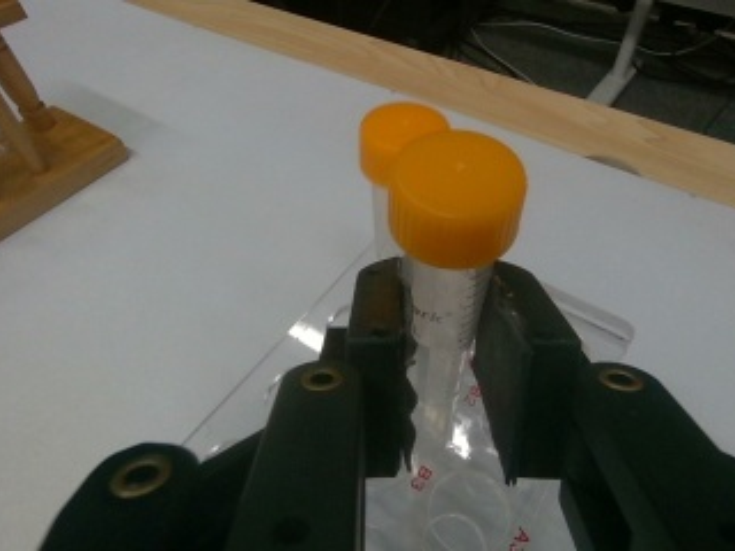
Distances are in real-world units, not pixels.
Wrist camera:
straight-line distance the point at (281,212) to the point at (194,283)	6 cm.
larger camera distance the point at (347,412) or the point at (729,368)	The point at (729,368).
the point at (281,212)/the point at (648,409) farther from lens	The point at (281,212).
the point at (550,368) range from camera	7 cm.
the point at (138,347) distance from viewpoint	22 cm.
